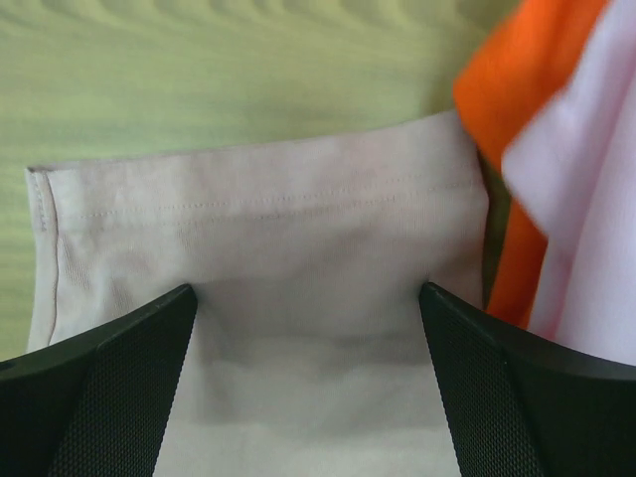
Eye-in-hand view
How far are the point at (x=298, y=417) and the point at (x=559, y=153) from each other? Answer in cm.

Roughly 13.4 cm.

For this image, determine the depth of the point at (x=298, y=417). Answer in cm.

16.1 cm from the camera.

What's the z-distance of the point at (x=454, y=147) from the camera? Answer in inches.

Estimated at 5.6 in.

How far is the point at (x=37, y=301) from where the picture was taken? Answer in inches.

6.1 in from the camera.

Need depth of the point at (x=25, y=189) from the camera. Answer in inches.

Somewhere near 5.8 in.

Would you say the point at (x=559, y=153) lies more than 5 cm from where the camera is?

Yep

